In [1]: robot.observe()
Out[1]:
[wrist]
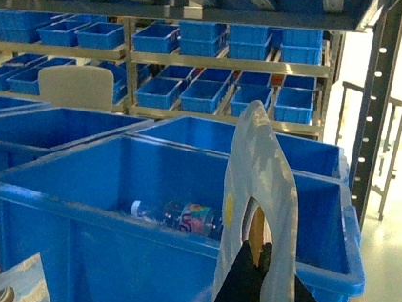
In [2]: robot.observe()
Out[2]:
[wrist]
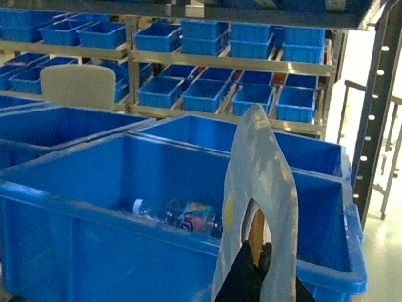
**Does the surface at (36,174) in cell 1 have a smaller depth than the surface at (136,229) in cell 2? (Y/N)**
N

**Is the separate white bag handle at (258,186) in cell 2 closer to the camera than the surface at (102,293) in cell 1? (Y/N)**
Y

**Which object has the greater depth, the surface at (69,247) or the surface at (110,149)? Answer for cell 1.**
surface at (110,149)

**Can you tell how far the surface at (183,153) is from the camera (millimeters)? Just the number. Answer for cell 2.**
777

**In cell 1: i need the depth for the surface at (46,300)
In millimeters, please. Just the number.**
408

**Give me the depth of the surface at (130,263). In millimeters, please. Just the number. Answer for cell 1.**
447

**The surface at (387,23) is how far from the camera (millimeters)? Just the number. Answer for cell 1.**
754

